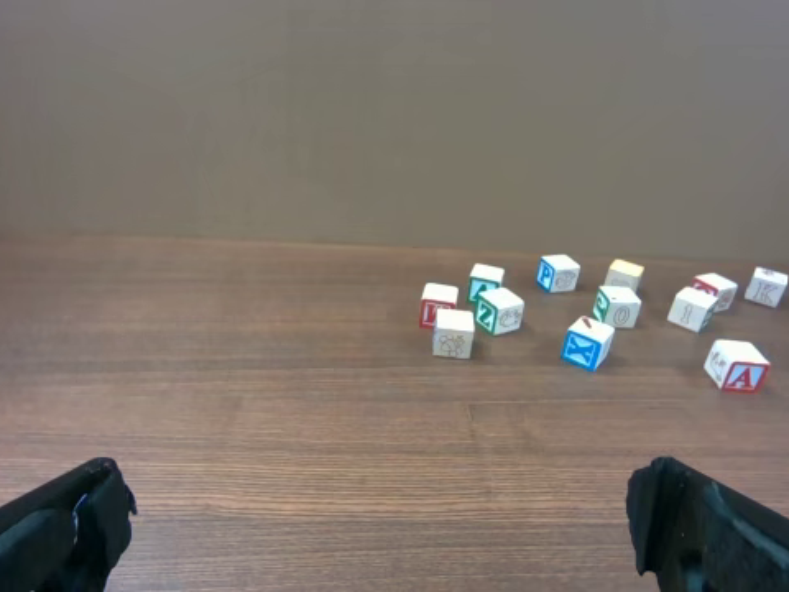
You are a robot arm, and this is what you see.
Ignoring sideways offset, the blue-marked cube at pixel (589, 337) is ahead of the fingertips along the approach axis by 11.8 inches.
Ignoring sideways offset, the animal-marked cube at pixel (735, 364) is ahead of the fingertips along the approach axis by 10.9 inches.
Compared with the fingertips, the animal-marked cube at pixel (735, 364) sits off to the side by 10.7 inches to the right.
To grasp the blue-marked cube at pixel (589, 337), the jaws have to slide right.
